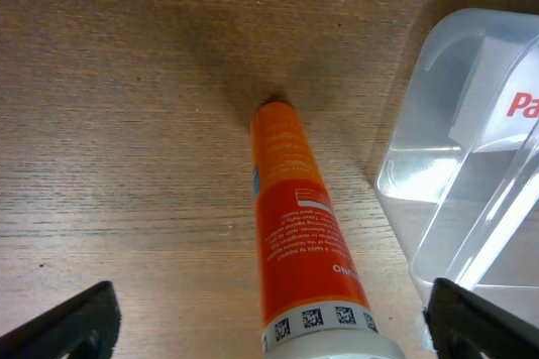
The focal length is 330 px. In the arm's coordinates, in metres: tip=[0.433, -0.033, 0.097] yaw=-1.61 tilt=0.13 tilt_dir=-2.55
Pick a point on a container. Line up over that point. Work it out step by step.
Container: pixel (496, 127)
Going straight down, the gripper lands at: (260, 139)
Offset right in the picture ≈ 0.109 m
Offset up in the picture ≈ 0.021 m
Picture right, in the arm's axes = (cos(yaw), sin(yaw)) = (cos(-1.61), sin(-1.61)) = (-0.039, -0.999)
Picture up, in the arm's axes = (-sin(yaw), cos(yaw)) = (0.999, -0.039)
Move = offset right × picture right + offset up × picture up = 0.109 × (-0.039, -0.999) + 0.021 × (0.999, -0.039) = (0.017, -0.110) m
Goal = tip + move = (0.433, -0.033) + (0.017, -0.110) = (0.450, -0.143) m
Length of the move = √(0.017² + (-0.110)²) = 0.111 m
Lined up already (within 0.02 m)? 0.111 ≥ 0.02, so no
